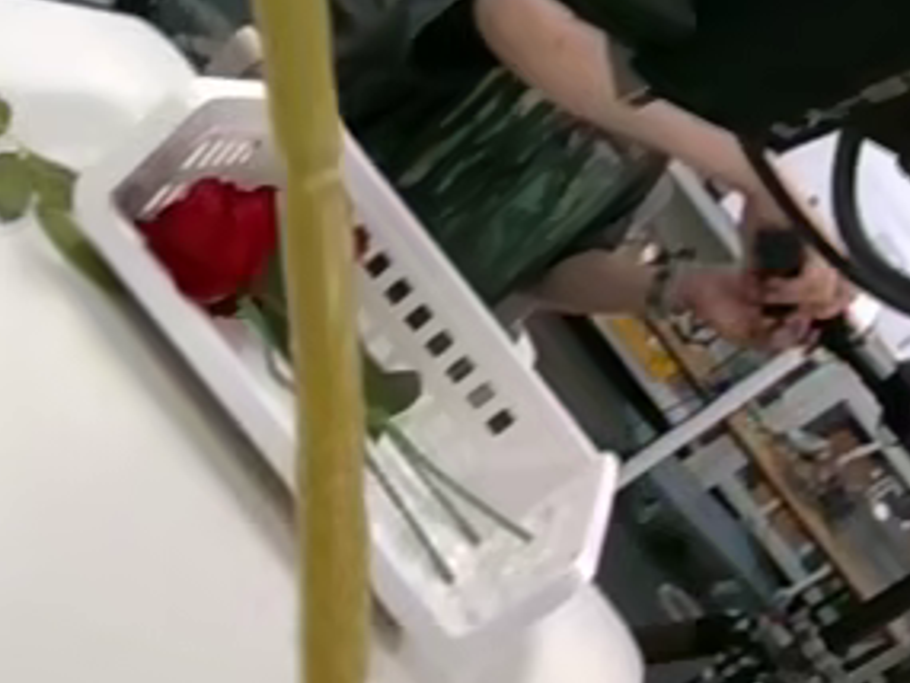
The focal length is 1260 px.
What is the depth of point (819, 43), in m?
0.19
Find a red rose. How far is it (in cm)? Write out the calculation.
Pixel: (215, 247)
Opposite edges: (186, 188), (259, 281)
Size in the image = √((259 - 186)² + (281 - 188)²) = 118 px
Real size ≈ 6.8 cm
Distance from the camera = focal length × real size / size in the image = 1260 × 6.8 / 118 = 72.6 cm
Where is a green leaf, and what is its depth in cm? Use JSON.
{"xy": [7, 183], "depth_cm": 70.8}
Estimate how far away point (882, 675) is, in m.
1.25
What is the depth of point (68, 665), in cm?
50.7
